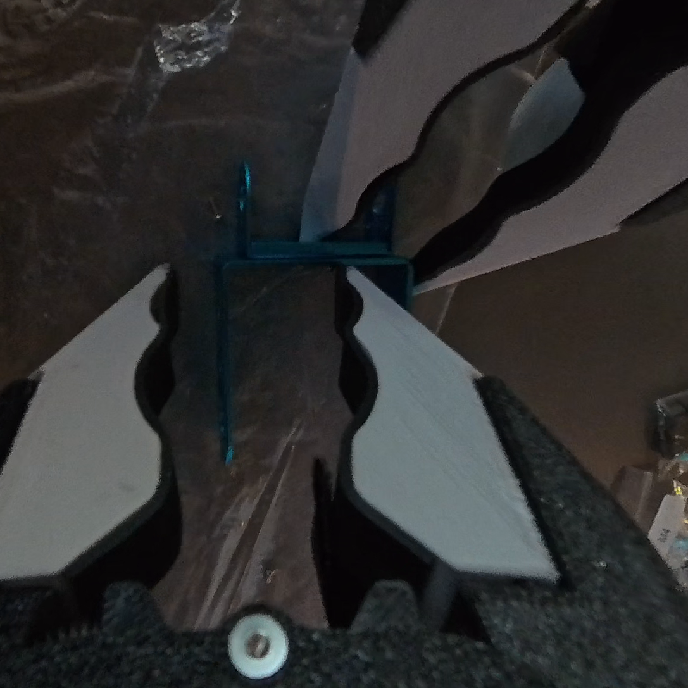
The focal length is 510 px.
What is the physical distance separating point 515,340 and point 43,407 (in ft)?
0.548

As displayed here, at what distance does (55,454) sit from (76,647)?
3.2cm

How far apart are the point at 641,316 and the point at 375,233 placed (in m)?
0.122

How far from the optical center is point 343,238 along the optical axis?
6.35 inches

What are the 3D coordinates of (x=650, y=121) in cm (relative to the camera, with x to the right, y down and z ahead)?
(5.8, -4.4, 10.8)

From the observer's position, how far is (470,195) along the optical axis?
0.584 feet

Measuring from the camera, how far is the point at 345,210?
13.3cm

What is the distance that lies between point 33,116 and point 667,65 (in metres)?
0.147

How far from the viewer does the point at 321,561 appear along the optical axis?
20.5cm

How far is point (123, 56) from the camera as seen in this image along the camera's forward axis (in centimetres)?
13.0

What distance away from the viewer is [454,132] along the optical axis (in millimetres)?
169

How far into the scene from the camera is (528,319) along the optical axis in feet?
0.661

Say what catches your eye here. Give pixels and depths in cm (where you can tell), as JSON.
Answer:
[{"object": "crinkled clear plastic bag", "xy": [83, 41]}, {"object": "small bracket", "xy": [243, 199], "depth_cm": 14.9}]

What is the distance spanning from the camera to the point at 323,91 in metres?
0.151

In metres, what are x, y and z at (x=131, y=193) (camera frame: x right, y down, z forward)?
(-0.064, -0.045, 0.141)
